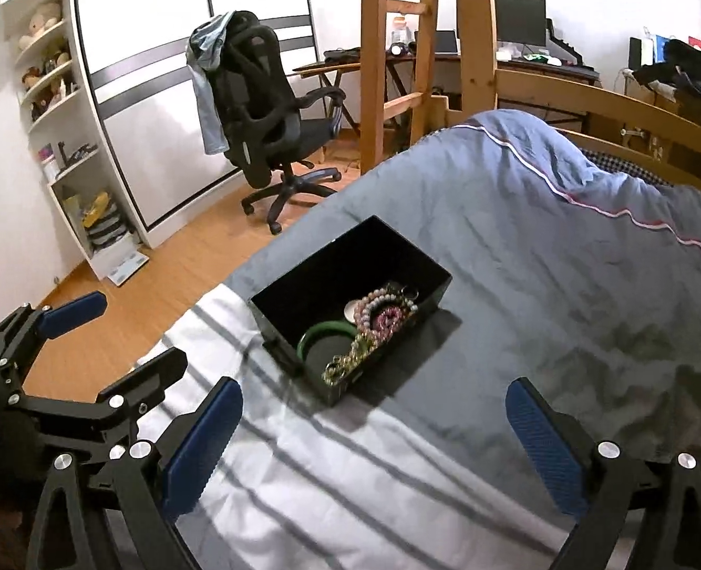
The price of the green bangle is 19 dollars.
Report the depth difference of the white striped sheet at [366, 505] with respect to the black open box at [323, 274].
-15.3 cm
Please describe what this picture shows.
The picture shows a bedroom in which an open box of bracelets and other jewellery rests on a bed, with gripper jaws visible in the foreground and a chair and desk in the background.
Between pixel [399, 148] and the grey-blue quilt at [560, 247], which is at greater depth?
pixel [399, 148]
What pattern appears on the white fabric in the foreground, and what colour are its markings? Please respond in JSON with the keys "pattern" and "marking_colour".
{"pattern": "stripes", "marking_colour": "grey"}
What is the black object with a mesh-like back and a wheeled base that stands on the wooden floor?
An office chair
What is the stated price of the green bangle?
The stated price of the green bangle is 19 dollars.
